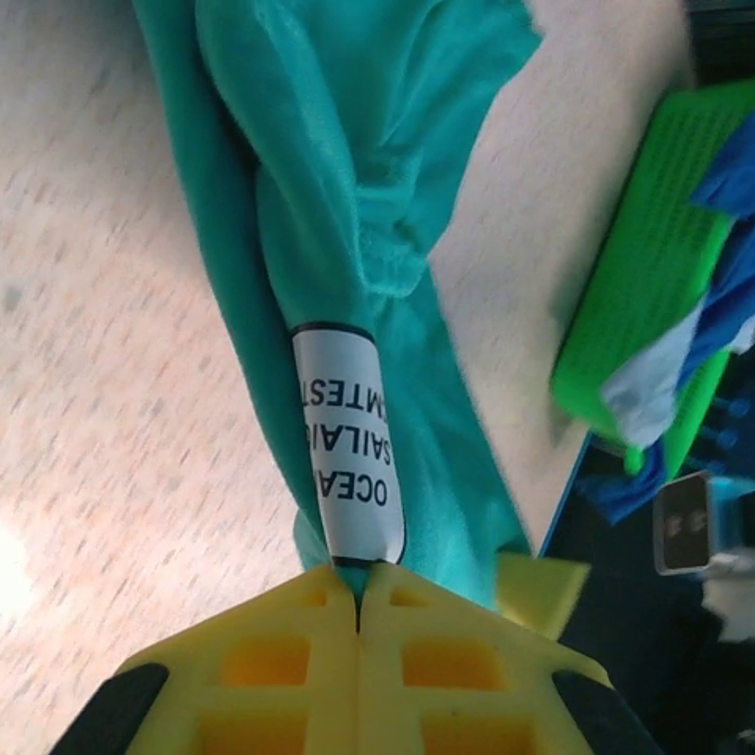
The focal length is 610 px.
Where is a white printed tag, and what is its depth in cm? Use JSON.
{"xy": [348, 464], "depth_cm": 9.3}
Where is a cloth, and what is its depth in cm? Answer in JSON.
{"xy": [320, 189], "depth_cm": 11.5}
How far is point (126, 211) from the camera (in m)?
0.210
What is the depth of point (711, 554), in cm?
25.0
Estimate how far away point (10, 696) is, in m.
0.234
